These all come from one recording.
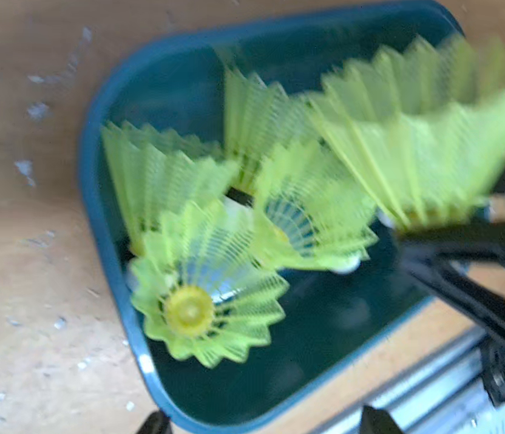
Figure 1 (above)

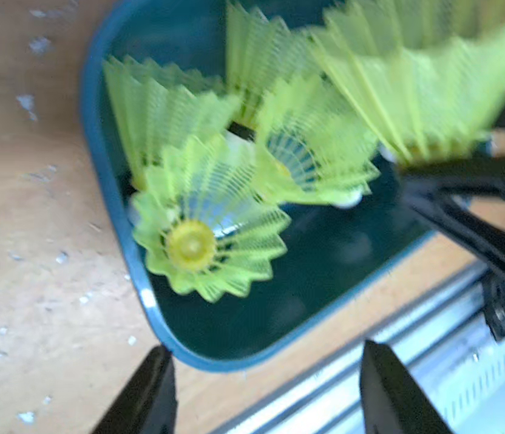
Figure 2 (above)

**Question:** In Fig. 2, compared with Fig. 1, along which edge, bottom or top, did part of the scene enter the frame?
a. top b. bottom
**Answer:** b.

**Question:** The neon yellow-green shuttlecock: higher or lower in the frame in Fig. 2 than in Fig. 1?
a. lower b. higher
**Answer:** b.

